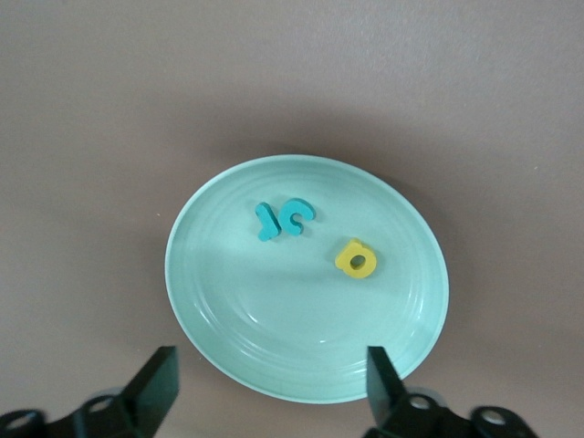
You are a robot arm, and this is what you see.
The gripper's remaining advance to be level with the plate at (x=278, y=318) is 0.116 m.
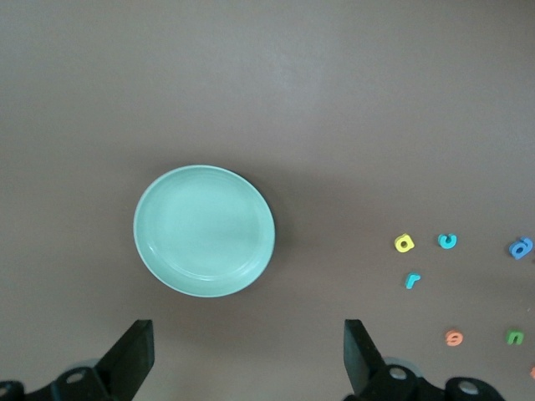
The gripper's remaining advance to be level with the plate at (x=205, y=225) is 0.312 m.
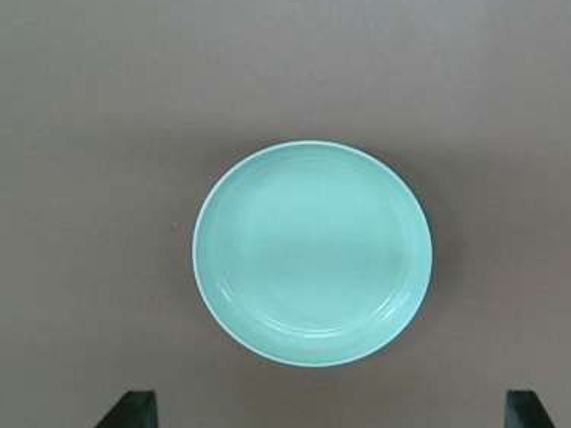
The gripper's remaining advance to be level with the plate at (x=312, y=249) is 0.343 m.
